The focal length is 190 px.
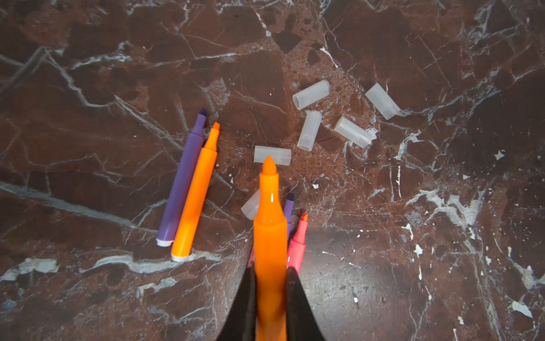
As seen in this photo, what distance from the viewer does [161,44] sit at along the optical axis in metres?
0.195

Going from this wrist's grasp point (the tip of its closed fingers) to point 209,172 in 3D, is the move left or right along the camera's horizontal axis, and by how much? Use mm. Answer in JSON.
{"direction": "left", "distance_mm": 58}

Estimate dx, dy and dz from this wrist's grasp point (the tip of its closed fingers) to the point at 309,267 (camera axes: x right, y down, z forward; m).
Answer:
(0.039, 0.041, 0.098)

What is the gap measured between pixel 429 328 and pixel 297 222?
0.571 ft

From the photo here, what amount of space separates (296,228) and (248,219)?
0.163ft

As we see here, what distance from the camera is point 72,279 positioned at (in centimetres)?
17.4

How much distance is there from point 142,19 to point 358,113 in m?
0.243

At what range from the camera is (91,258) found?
17.6cm

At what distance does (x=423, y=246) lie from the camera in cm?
20.4

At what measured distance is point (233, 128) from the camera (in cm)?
19.5

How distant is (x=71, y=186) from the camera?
7.04 inches

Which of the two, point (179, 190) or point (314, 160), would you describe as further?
point (314, 160)

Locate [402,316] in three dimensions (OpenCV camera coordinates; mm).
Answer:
(135, 142, 197)

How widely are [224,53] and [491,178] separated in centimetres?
32.3

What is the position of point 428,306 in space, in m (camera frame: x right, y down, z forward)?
(0.164, 0.134, 0.200)

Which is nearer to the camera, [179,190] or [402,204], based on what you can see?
[179,190]

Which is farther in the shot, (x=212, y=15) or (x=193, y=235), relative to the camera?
(x=212, y=15)

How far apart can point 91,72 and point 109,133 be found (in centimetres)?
6.1

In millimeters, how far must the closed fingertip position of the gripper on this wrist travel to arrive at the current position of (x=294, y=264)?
94

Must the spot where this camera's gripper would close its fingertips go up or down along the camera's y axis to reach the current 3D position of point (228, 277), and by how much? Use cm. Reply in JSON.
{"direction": "down", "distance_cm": 4.7}

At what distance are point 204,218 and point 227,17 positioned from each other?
0.645 feet

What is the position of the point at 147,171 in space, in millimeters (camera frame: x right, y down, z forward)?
(-120, 1, 185)

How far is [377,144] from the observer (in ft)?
0.680

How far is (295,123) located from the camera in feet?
0.659

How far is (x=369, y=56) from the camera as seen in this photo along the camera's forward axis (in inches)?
8.40
